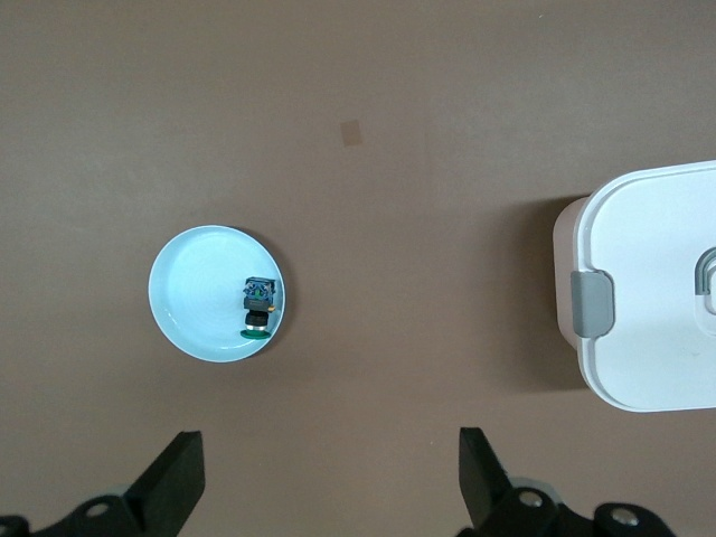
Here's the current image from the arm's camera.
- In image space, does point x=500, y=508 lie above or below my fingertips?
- Point x=500, y=508 appears below the fingertips in the camera image.
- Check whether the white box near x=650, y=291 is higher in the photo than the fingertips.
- Yes.
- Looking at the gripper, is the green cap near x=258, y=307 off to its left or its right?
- Left.
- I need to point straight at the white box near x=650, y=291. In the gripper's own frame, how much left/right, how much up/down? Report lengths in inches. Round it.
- The gripper should go 11 in to the right and 1 in up.
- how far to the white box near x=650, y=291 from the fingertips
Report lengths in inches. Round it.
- Roughly 15 in.
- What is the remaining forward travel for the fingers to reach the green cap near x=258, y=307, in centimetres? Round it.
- 39 cm along the approach axis.
